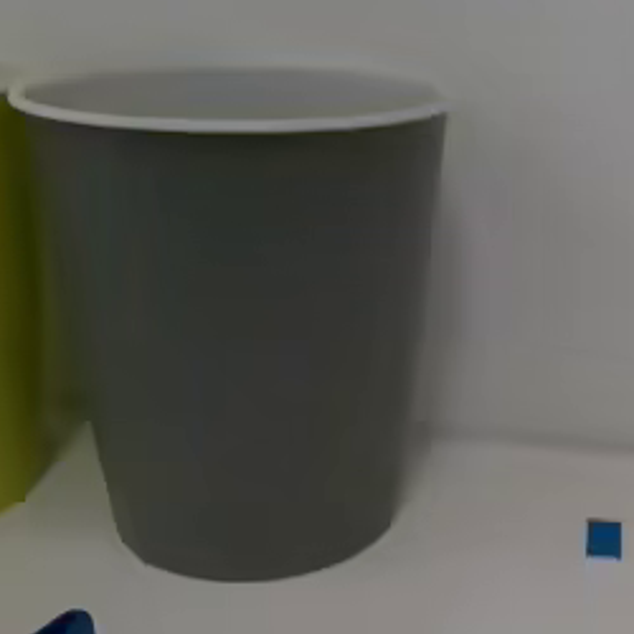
The estimate for the length of the gray bin is 28 cm.
From the look of it, the gray bin is 43 cm from the camera.
The span of the gray bin from edge to edge is 18 cm.
